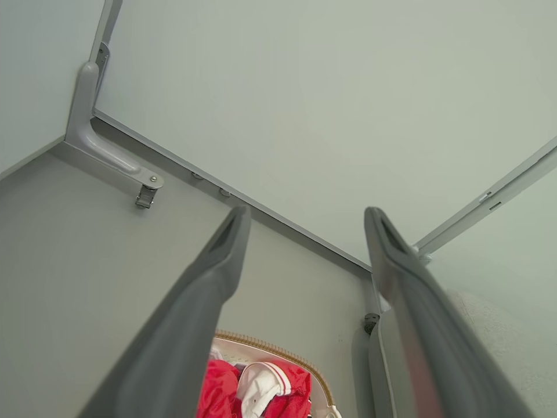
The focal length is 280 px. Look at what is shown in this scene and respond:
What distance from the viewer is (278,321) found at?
0.72 metres

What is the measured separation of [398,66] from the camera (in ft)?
2.03

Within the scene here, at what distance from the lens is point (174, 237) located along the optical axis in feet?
2.39

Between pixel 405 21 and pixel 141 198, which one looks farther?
pixel 141 198

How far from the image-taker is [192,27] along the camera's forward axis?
630mm

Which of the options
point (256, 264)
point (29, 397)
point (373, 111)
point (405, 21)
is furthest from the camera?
point (256, 264)

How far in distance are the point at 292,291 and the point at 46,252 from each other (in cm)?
57.3

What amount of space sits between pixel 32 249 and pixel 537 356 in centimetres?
104.6

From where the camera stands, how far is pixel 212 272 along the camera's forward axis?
84mm

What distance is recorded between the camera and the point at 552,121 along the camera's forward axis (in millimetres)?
625

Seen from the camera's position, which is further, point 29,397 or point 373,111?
point 373,111

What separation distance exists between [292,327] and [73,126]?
2.264 feet

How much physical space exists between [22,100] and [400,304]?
0.62 meters

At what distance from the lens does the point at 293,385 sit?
436 millimetres

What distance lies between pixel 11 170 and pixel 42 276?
20.1cm

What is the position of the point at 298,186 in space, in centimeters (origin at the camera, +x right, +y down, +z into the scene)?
(5.9, -6.6, 82.2)

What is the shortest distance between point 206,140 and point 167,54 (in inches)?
8.32

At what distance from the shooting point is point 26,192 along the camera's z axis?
1.975ft

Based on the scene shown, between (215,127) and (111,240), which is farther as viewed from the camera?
(215,127)

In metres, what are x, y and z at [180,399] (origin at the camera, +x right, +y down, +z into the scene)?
(-0.021, 0.040, 0.059)

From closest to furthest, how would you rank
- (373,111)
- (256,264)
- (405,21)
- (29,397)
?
(29,397), (405,21), (373,111), (256,264)

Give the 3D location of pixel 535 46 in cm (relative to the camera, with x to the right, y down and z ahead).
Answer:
(53.5, -34.2, 54.0)

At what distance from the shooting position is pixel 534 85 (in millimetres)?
587
